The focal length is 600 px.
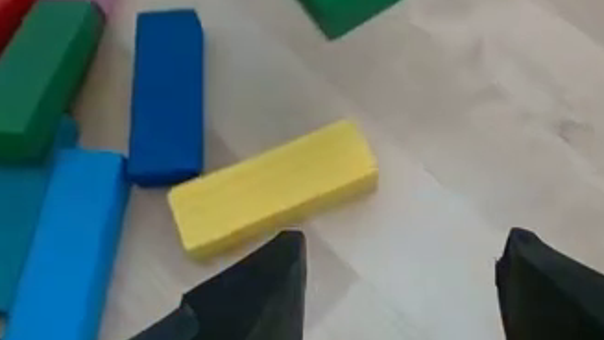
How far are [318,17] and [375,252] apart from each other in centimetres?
9.8

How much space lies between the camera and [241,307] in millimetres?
74

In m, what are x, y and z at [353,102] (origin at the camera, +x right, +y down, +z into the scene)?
(0.021, -0.027, 0.238)

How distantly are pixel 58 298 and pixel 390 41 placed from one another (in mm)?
156

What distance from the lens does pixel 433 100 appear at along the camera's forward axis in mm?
235

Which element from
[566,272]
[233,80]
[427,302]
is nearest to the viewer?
[566,272]

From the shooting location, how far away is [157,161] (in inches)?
8.72

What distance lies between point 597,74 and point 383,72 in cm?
8.8

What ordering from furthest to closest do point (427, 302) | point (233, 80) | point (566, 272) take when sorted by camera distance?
point (233, 80), point (427, 302), point (566, 272)

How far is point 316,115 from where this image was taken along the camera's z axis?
237 millimetres

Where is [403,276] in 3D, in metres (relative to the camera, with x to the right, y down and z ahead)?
(0.036, 0.037, 0.209)

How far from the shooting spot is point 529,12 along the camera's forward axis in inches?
9.75

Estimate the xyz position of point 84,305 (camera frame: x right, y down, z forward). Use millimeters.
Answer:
(-70, 44, 202)

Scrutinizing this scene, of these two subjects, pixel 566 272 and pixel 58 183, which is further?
pixel 58 183

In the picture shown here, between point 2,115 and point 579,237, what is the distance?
0.676 feet

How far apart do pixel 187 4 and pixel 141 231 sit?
4.03 inches

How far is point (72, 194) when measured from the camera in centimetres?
21.7

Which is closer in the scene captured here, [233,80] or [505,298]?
[505,298]

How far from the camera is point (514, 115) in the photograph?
0.23 m

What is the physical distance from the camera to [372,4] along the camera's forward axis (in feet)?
0.48

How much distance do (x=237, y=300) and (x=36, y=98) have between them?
6.68 inches

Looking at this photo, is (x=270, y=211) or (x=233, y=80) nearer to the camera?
(x=270, y=211)

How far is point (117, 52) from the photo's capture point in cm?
25.6
